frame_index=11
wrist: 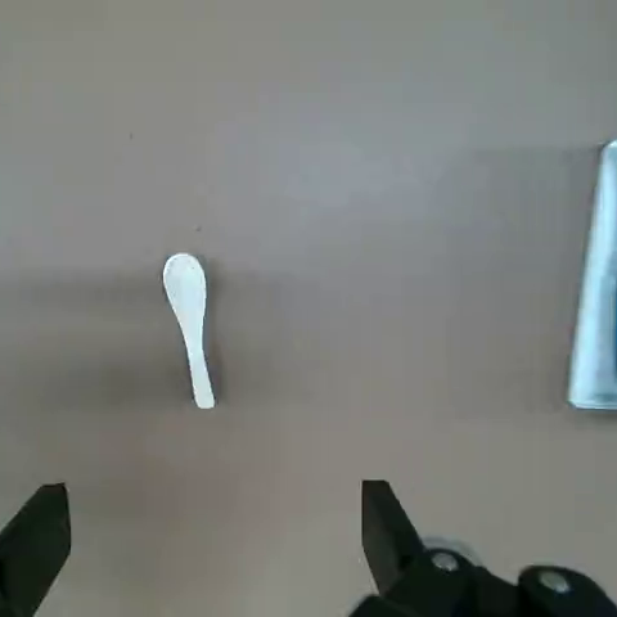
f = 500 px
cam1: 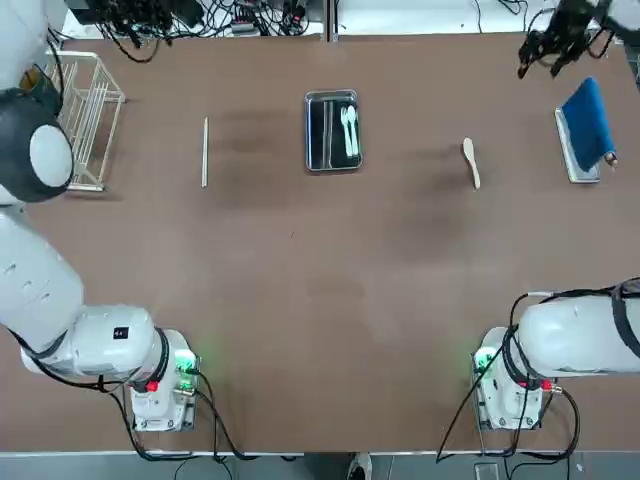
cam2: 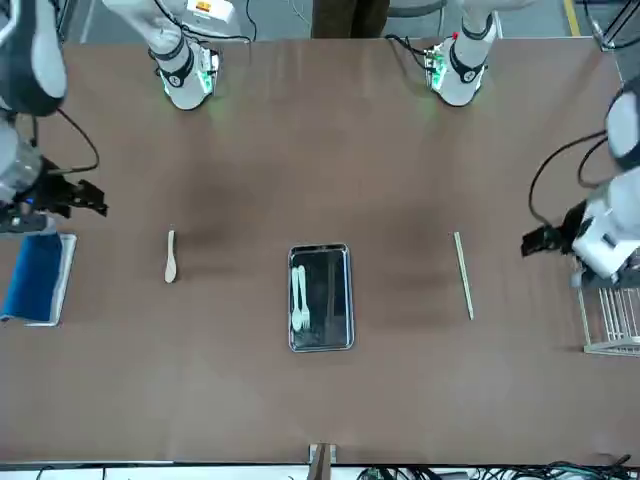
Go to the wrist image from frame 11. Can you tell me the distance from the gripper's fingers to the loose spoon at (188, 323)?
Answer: About 0.295 m.
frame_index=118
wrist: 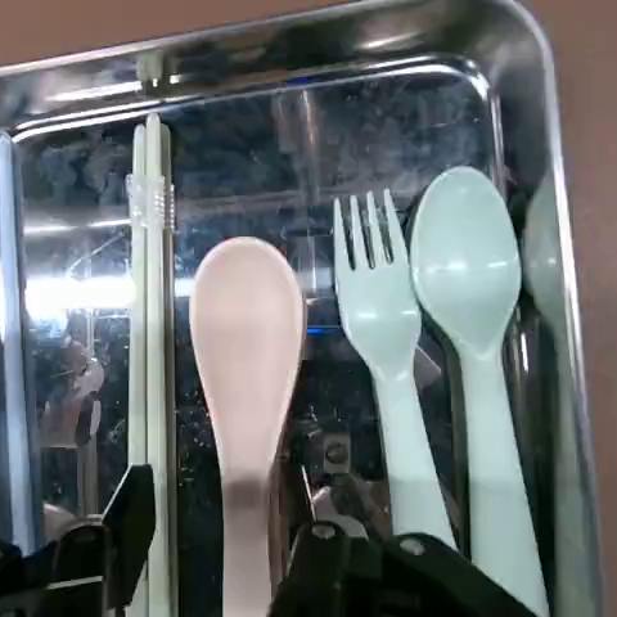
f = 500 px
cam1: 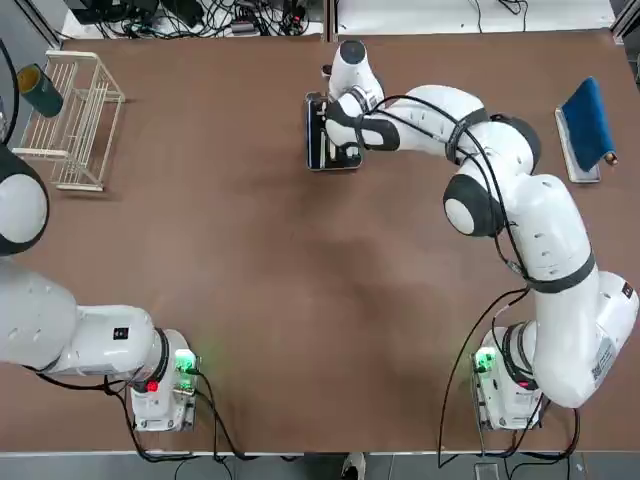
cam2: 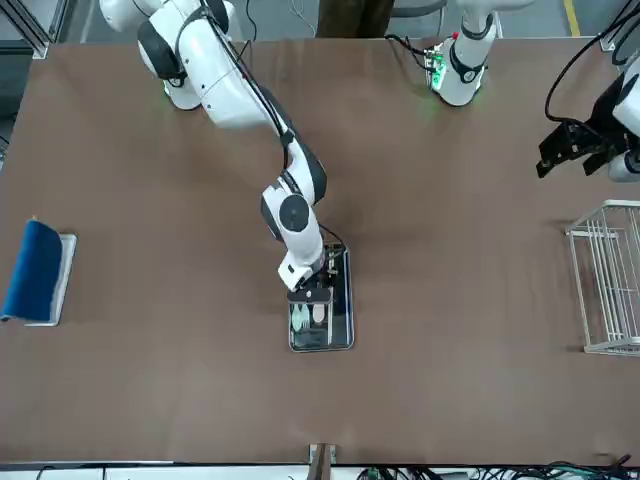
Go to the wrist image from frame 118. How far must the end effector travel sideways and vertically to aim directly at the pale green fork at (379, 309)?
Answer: Shift 0.050 m right and 0.055 m up.
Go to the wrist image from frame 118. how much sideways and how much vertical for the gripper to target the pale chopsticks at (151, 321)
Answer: Move 0.026 m left and 0.048 m up to align with the pale chopsticks at (151, 321).
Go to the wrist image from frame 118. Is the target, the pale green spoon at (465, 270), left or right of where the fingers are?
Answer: Confirmed: right.
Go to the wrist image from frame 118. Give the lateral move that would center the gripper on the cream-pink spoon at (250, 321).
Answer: Just about 0.009 m right.
